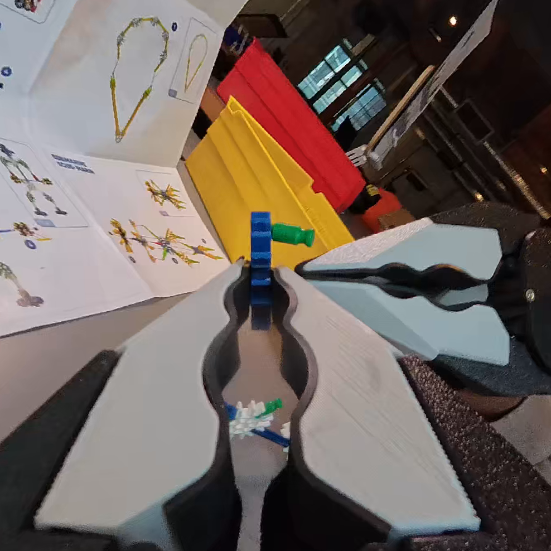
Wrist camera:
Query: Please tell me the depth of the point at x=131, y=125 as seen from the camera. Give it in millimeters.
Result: Roughly 414 mm.
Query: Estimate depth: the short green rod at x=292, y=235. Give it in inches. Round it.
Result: That's 6 in.
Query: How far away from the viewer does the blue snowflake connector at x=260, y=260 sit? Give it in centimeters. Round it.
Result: That's 14 cm.
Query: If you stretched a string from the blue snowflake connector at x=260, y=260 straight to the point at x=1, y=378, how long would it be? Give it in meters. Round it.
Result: Around 0.13 m, point to point.
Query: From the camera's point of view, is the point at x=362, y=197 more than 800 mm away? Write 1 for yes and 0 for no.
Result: 1
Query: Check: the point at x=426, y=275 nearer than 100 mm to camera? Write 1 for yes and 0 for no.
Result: 0
